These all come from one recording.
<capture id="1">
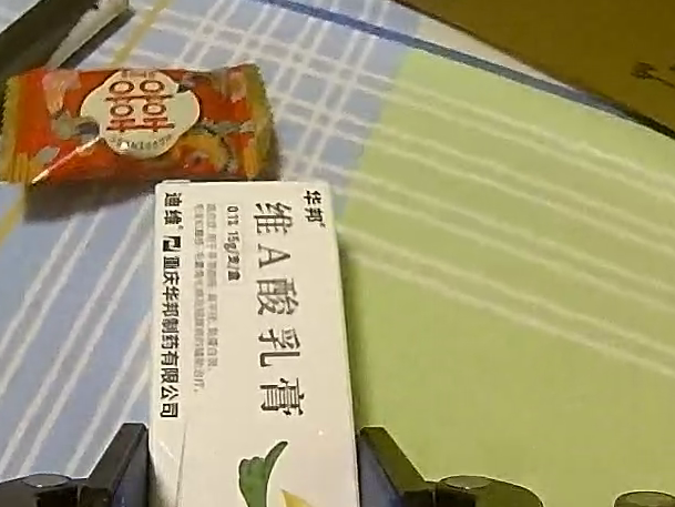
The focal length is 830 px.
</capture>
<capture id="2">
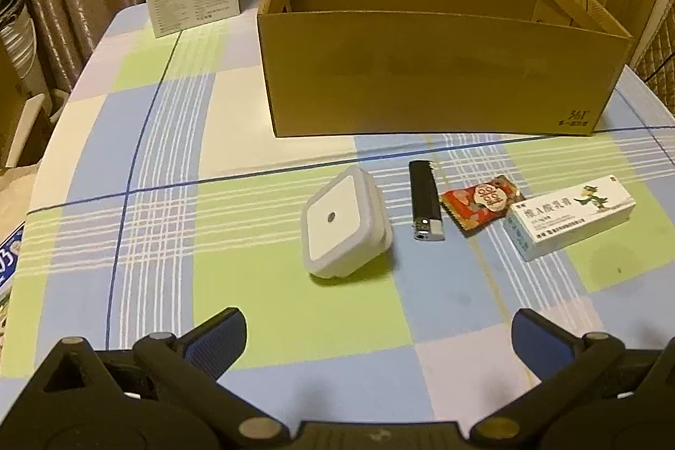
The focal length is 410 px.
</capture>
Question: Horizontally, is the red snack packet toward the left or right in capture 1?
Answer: Left

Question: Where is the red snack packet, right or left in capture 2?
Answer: Right

